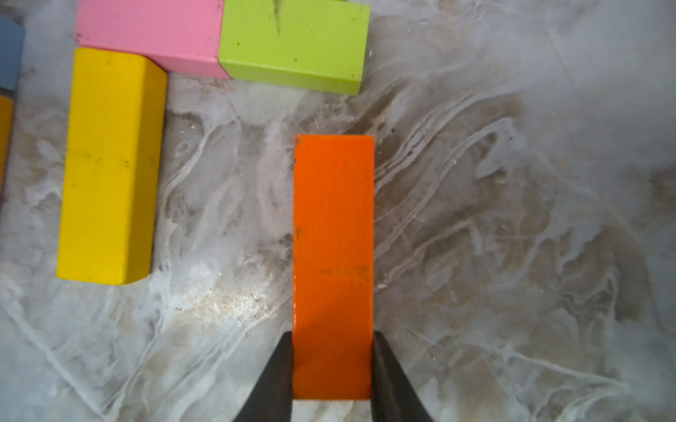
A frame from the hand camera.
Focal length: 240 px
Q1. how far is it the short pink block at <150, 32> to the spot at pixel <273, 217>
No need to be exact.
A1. 87 millimeters

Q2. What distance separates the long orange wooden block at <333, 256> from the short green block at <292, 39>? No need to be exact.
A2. 83 millimeters

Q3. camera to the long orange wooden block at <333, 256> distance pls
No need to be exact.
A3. 83 millimeters

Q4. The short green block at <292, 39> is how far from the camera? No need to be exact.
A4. 97 millimeters

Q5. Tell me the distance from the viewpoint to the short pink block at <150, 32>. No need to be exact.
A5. 97 millimeters

